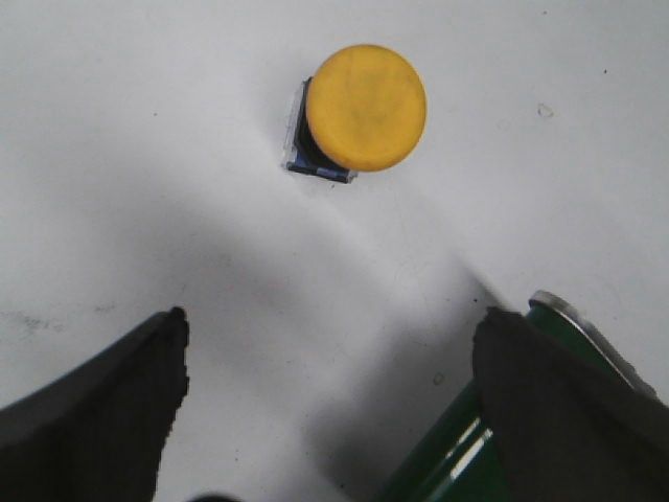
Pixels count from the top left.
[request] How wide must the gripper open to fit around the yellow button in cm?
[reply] ~3.7 cm
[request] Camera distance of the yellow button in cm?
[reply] ~15.5 cm
